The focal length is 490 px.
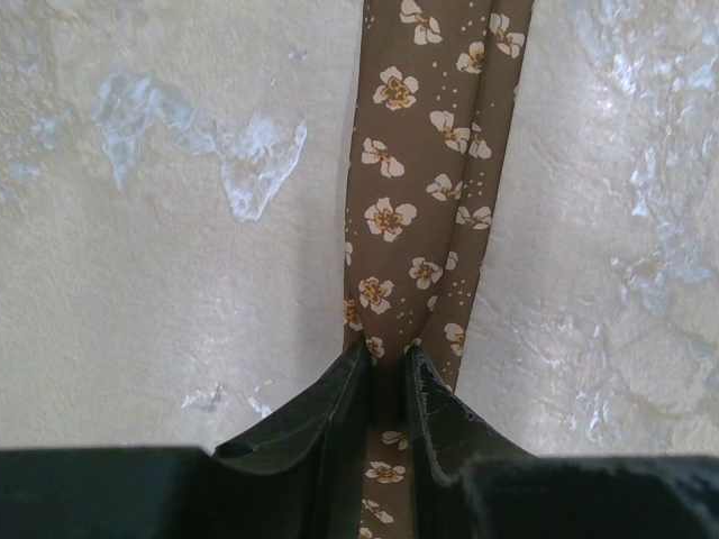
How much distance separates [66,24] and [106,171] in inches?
1.55

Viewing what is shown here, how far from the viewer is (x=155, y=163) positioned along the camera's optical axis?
0.482 ft

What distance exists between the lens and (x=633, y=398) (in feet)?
0.49

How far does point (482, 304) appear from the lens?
0.15 m

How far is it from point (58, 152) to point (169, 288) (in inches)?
1.93

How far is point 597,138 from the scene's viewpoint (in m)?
0.13

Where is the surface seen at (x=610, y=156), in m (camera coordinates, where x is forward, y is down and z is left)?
(0.132, -0.032, -0.072)

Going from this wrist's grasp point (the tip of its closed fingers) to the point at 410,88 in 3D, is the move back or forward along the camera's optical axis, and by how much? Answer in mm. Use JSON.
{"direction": "back", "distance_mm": 22}

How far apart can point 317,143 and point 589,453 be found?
0.13 meters

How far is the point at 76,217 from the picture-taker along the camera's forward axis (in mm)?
153

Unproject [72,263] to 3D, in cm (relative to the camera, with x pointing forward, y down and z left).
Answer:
(15.7, -0.2, 8.7)

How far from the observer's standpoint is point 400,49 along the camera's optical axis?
124mm

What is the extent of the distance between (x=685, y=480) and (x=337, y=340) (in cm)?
12.8

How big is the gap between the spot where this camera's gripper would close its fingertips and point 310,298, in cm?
2.9

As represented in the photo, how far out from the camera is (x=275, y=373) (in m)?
0.16

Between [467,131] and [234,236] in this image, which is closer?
[467,131]

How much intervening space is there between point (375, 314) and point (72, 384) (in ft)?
0.34

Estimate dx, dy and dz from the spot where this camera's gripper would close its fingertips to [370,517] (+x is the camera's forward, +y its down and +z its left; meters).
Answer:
(0.011, 0.056, 0.005)

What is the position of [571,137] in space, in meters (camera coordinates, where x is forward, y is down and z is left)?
(0.132, -0.038, -0.060)

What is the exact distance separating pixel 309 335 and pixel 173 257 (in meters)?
0.05

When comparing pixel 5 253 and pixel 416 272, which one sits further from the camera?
pixel 5 253

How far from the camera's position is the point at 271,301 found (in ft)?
0.50

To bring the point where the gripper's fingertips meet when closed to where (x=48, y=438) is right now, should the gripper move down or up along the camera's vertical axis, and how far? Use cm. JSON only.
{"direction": "down", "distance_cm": 3.2}

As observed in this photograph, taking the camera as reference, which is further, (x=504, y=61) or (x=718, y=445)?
(x=718, y=445)

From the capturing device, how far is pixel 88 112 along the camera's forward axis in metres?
0.14
